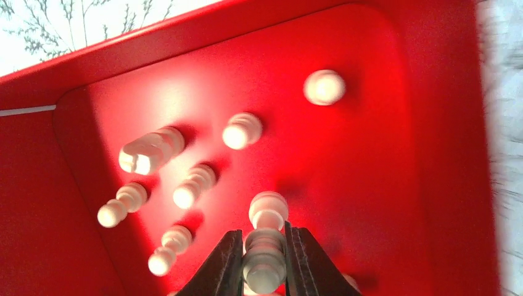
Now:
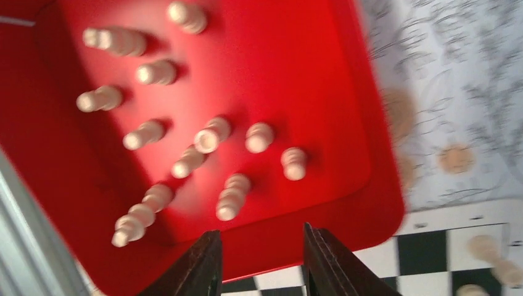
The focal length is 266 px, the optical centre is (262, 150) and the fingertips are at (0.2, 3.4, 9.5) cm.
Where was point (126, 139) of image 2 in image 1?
[152, 261]
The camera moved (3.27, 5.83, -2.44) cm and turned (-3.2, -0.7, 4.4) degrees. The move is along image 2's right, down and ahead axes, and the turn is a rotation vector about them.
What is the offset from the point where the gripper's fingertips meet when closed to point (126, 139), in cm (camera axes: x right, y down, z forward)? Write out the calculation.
Match in image 1: (152, 261)
Lens distortion: small
Corrected for the turn = (152, 261) rotated by (3.2, 0.7, -4.4) degrees = (166, 251)
Shift in y = 251 - 139 = 112 px
Pixels from centre = 251 - 150 = 101 px
Depth = (focal length · move down - pixels from centre · move ahead) / shift = (266 · 5.83 - 101 · (-2.44)) / 112 = (1550.78 - (-246.44)) / 112 = 1797.22 / 112 = 16.0 cm
Right of the camera = (x - centre x) · depth / focal length = (126 - 262) · 16.0 / 266 = -8.2 cm
Down from the camera = (y - centre y) · depth / focal length = (139 - 150) · 16.0 / 266 = -0.7 cm
Offset = (right, down, depth) - fingertips = (-8.2, -0.7, 16.0) - (0.2, 3.4, 9.5) = (-8.4, -4.1, 6.5) cm
Is that point where the fingertips would close? no
